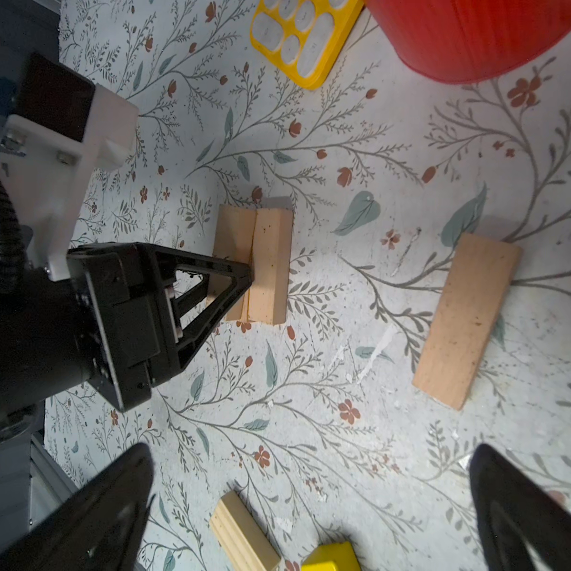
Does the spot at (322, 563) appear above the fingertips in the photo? No.
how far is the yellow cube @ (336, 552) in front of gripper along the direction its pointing Approx. 40 millimeters.
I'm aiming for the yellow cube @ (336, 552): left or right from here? Right.
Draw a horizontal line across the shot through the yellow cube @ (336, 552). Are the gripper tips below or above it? Above.
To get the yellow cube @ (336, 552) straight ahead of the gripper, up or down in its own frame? Down.
